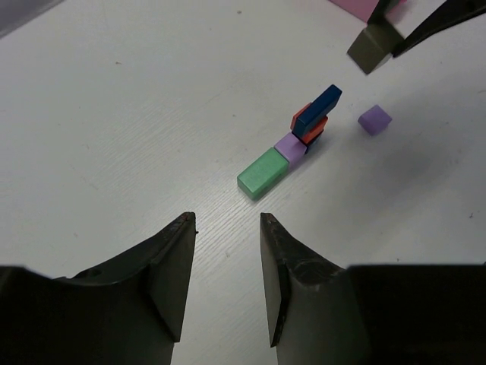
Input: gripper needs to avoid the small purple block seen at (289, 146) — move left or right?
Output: Left
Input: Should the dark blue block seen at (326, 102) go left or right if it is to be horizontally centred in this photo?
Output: Left
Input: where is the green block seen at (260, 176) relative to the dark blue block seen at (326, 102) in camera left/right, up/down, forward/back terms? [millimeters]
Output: Left 68 mm / down 78 mm / forward 37 mm
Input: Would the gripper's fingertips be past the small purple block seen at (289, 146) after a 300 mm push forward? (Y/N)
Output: Y
